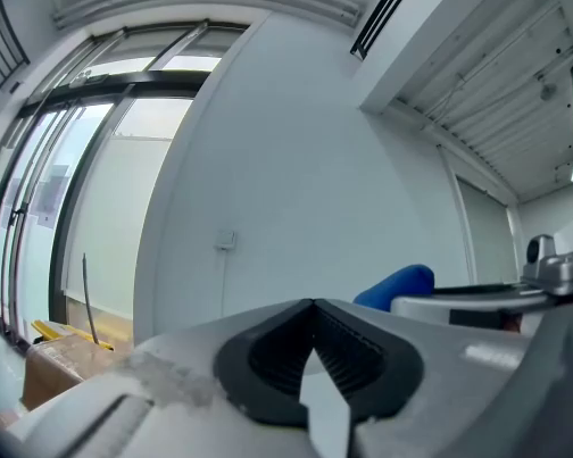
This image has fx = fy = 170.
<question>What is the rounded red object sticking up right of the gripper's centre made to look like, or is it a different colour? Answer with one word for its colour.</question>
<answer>Blue</answer>
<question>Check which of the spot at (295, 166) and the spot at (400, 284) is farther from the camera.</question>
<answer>The spot at (295, 166)</answer>
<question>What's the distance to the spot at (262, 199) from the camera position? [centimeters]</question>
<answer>About 78.1 cm</answer>
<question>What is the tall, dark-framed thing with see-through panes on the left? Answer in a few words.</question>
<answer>A glass door</answer>
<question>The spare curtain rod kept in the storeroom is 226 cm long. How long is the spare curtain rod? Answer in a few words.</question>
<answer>226 cm</answer>
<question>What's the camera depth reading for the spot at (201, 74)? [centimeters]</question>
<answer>About 110.5 cm</answer>
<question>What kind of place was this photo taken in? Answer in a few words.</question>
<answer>A white-walled indoor room</answer>
